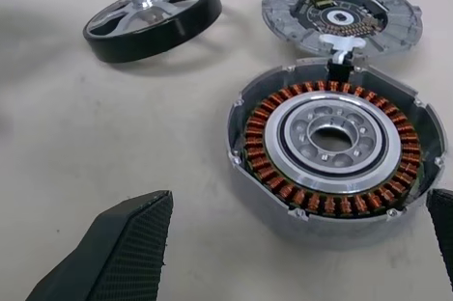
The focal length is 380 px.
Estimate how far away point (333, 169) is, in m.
0.156
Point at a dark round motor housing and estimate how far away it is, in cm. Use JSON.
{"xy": [176, 25], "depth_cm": 20.1}
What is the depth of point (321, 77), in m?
0.197
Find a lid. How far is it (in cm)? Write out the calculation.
Location: (309, 6)
Opposite edges: (262, 11), (420, 15)
Span in pixels = √((420 - 262)² + (15 - 11)²) = 158 px
Actual span ≈ 9.4 cm
Distance = focal length × actual span / span in pixels = 380 × 9.4 / 158 = 22.6 cm
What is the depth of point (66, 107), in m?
0.208
